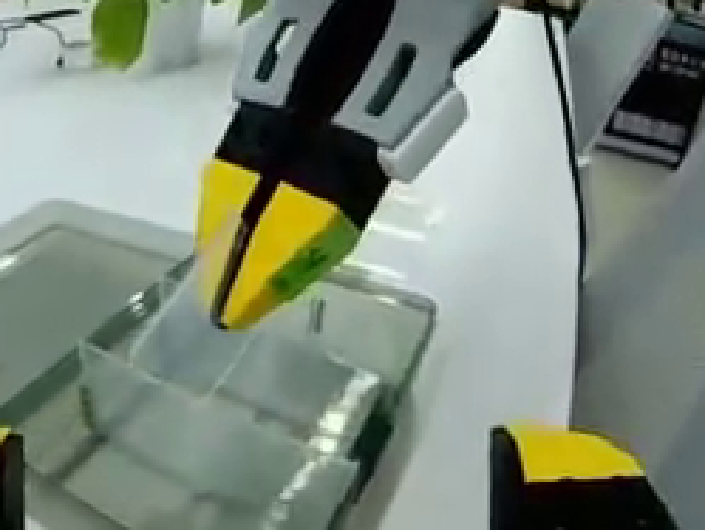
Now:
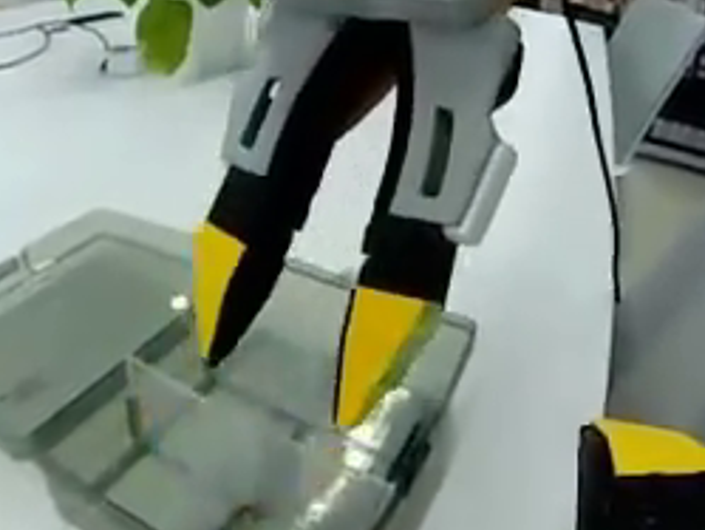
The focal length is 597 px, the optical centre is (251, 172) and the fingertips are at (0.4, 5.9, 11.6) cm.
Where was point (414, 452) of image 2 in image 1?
[375, 434]
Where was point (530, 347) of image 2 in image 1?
[494, 326]
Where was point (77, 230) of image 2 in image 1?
[31, 222]
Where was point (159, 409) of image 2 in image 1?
[115, 397]
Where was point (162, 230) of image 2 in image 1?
[117, 220]
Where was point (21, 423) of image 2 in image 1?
out of view
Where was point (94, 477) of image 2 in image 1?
[50, 467]
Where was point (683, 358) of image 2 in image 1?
[652, 338]
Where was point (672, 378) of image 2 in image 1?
[640, 359]
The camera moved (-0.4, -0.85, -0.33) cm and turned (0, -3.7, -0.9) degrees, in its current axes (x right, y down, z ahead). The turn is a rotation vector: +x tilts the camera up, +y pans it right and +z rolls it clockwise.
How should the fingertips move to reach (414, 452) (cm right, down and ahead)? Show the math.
Match in image 1: (375, 434)
Lens distortion: too large to triangulate
Depth by eye ≈ 19.2 cm
Right of the camera ≈ 5.9 cm
Down from the camera ≈ 10.0 cm
From the fingertips = (right, down, depth) - fingertips = (5.9, 10.0, 19.2) - (0.4, 5.9, 11.6) = (5.5, 4.1, 7.6) cm
Is that point where the fingertips would close? no
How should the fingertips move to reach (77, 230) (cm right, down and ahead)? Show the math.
Match in image 1: (31, 222)
Lens distortion: too large to triangulate
Depth by eye ≈ 34.6 cm
Right of the camera ≈ -10.4 cm
Down from the camera ≈ 3.5 cm
From the fingertips = (right, down, depth) - fingertips = (-10.4, 3.5, 34.6) - (0.4, 5.9, 11.6) = (-10.8, -2.4, 23.0) cm
Is that point where the fingertips would close? no
